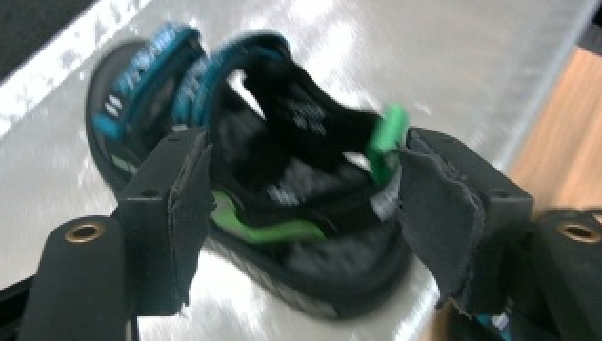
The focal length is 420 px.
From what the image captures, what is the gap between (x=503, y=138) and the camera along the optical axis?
0.22 m

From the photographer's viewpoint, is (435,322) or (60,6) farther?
(60,6)

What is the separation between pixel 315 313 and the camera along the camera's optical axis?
184mm

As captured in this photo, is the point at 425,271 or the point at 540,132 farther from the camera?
the point at 540,132

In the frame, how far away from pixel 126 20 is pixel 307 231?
199 mm

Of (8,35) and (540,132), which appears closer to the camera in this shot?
(540,132)

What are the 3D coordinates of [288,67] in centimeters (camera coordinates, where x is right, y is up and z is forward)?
(-0.5, 4.3, 17.4)

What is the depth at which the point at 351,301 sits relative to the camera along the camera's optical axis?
0.565 ft

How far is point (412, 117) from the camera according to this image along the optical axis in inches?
9.25

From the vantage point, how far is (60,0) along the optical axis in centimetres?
140.2

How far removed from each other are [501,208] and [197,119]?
0.350ft

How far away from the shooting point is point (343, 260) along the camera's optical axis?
17.3cm

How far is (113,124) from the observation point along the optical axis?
0.18 meters

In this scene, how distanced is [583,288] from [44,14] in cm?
170.7

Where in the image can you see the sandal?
[256, 189]

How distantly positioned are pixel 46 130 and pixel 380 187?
0.663ft

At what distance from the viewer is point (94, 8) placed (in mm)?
261

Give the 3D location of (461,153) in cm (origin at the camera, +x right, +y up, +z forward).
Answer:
(3.6, 0.4, 9.5)
